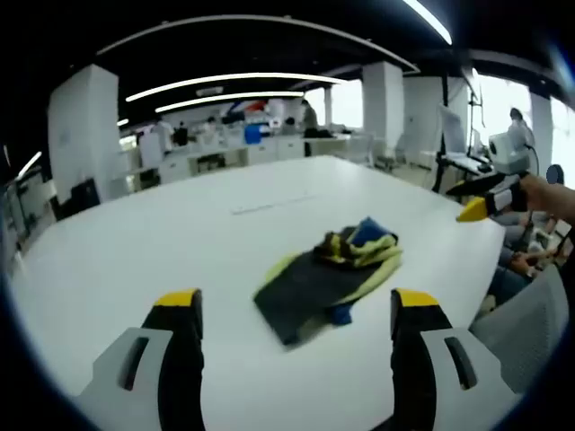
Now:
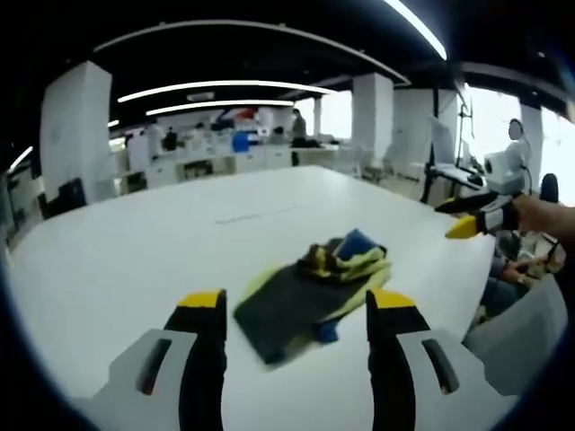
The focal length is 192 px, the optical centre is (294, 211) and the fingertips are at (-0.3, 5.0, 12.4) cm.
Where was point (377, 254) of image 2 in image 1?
[389, 241]
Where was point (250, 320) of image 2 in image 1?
[269, 304]
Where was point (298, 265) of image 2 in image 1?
[315, 252]
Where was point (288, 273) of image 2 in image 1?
[305, 259]
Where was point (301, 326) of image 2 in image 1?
[316, 309]
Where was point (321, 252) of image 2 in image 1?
[336, 240]
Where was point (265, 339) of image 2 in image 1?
[283, 322]
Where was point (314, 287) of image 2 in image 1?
[329, 273]
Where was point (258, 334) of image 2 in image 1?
[277, 317]
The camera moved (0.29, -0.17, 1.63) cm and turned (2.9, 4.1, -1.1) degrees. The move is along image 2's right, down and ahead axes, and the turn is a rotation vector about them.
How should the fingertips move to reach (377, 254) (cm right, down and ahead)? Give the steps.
Match in image 1: (389, 241)
Lens distortion: small
Without the rotation = (389, 241) rotated by (-2.9, -4.1, 1.1) degrees = (373, 252)
Shift in x = 373 - 377 = -4 px, too small to triangulate
Estimated depth ~ 31.6 cm
Right of the camera ~ 14.9 cm
Down from the camera ~ 7.8 cm
Offset = (right, down, depth) - fingertips = (14.9, 7.8, 31.6) - (-0.3, 5.0, 12.4) = (15.2, 2.8, 19.2) cm
Between the fingers? no
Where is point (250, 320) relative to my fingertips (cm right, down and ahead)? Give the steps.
Match in image 1: (269, 304)
Lens distortion: too large to triangulate
Estimated depth ~ 21.8 cm
Right of the camera ~ -5.9 cm
Down from the camera ~ 14.3 cm
Offset = (right, down, depth) - fingertips = (-5.9, 14.3, 21.8) - (-0.3, 5.0, 12.4) = (-5.6, 9.3, 9.4) cm
Between the fingers? no
